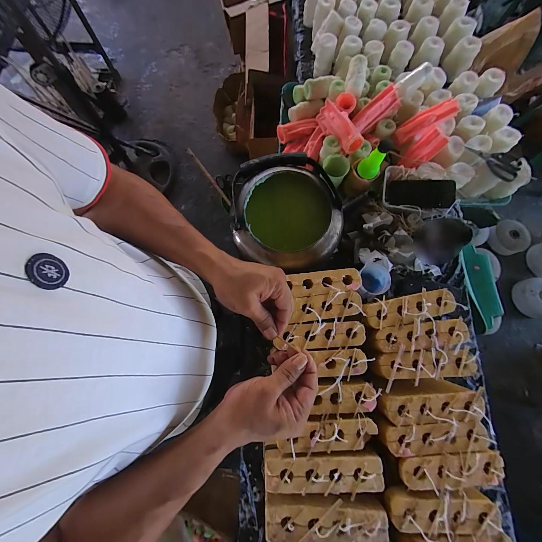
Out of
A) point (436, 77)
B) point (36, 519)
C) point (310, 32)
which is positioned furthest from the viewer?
point (310, 32)

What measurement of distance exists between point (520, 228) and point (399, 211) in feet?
4.230

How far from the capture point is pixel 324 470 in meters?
0.383

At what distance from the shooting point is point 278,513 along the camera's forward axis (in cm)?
37.5

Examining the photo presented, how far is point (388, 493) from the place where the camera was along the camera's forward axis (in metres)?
0.397

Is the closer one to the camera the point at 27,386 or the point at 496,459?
the point at 27,386

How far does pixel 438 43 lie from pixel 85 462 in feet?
4.095

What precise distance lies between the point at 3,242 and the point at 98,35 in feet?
7.183

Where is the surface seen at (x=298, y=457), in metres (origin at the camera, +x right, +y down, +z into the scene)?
(0.043, 0.297, 0.396)

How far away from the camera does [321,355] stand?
429mm

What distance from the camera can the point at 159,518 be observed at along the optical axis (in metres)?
0.270

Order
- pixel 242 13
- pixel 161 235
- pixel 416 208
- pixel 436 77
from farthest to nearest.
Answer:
pixel 242 13 > pixel 436 77 > pixel 416 208 > pixel 161 235

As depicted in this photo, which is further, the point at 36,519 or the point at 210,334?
the point at 210,334

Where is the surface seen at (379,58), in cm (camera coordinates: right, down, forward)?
(34.4, -67.5, 79.3)

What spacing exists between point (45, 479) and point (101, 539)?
176 millimetres

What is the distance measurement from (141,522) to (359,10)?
134.5 centimetres

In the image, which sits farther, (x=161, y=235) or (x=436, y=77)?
(x=436, y=77)

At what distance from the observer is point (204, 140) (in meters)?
1.503

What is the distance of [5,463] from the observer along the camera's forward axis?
149mm

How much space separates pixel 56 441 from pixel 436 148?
87.2cm

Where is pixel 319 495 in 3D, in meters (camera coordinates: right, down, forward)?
(0.074, 0.341, 0.380)

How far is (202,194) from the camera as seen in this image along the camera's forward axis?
1.505m

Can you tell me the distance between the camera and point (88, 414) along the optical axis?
0.646 feet
